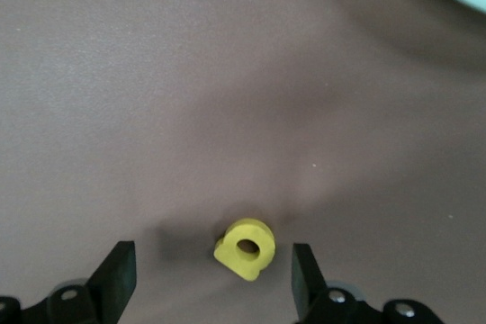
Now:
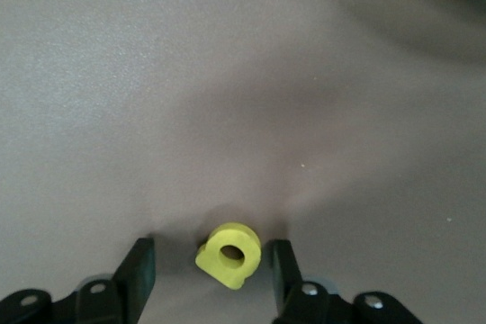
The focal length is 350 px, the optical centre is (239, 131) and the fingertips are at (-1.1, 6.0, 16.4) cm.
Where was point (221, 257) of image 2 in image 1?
[237, 250]
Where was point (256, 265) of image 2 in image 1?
[271, 258]
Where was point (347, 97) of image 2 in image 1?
[356, 102]
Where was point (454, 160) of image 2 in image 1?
[455, 161]
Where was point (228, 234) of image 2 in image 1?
[244, 229]
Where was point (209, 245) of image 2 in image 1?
[226, 239]
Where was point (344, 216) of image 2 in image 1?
[352, 213]
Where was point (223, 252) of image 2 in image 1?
[240, 246]
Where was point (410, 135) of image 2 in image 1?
[415, 137]
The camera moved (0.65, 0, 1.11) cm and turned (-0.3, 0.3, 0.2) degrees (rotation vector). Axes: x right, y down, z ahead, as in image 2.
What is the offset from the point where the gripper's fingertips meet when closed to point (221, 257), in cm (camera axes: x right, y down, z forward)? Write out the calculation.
In image 1: (237, 250)
Lens distortion: small
With the camera's turn undone = (237, 250) rotated by (0.3, -0.3, -0.2) degrees = (236, 248)
Shift in x = 236 - 221 = 15 px
Pixels from centre = 236 - 239 = -3 px
Depth = (focal length * move right - pixels from centre * move ahead) / shift = (350 * 0.65 - (-3) * 1.11) / 15 = (227.5 - (-3.33)) / 15 = 230.83 / 15 = 15.4 cm
Right of the camera = (x - centre x) * depth / focal length = (221 - 239) * 15.4 / 350 = -0.8 cm
Down from the camera = (y - centre y) * depth / focal length = (257 - 131) * 15.4 / 350 = 5.5 cm
From the fingertips = (right, down, depth) - fingertips = (-0.8, 5.5, 15.4) - (-1.1, 6.0, 16.4) = (0.3, -0.5, -1.0) cm
Would closing now pinch that exact spot? yes
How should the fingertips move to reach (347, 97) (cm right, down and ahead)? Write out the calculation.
In image 1: (356, 102)
Lens distortion: small
With the camera's turn undone = (356, 102) rotated by (0.3, -0.3, -0.2) degrees = (354, 100)
Shift in x = 354 - 347 = 7 px, too small to triangulate
Depth by eye: about 14.4 cm
Right of the camera = (x - centre x) * depth / focal length = (347 - 239) * 14.4 / 350 = 4.4 cm
Down from the camera = (y - centre y) * depth / focal length = (97 - 131) * 14.4 / 350 = -1.4 cm
From the fingertips = (right, down, depth) - fingertips = (4.4, -1.4, 14.4) - (-1.1, 6.0, 16.4) = (5.5, -7.4, -2.0) cm
Would closing now pinch that exact spot? no
